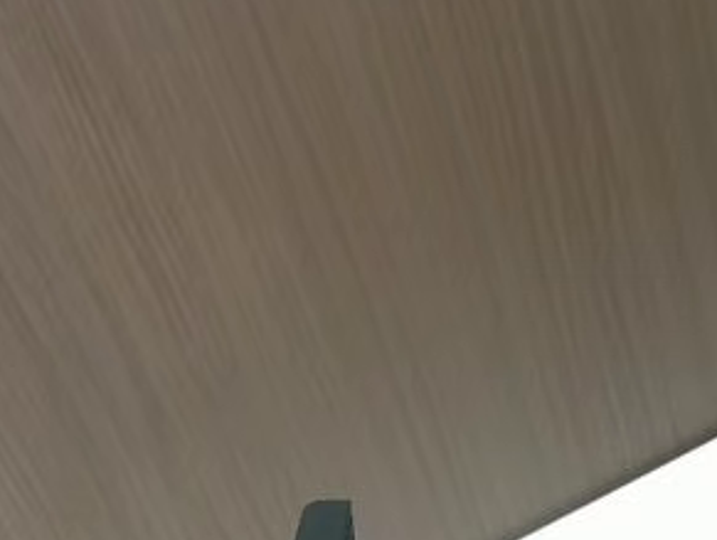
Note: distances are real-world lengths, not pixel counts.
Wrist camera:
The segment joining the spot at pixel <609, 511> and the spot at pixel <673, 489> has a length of 3.2 centimeters.
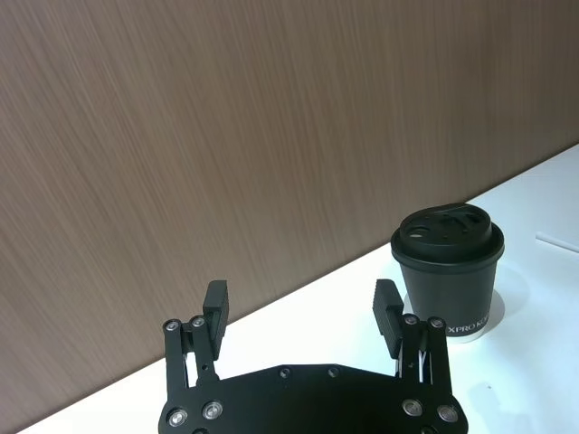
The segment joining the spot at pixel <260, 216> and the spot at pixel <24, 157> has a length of 22.5 centimeters.
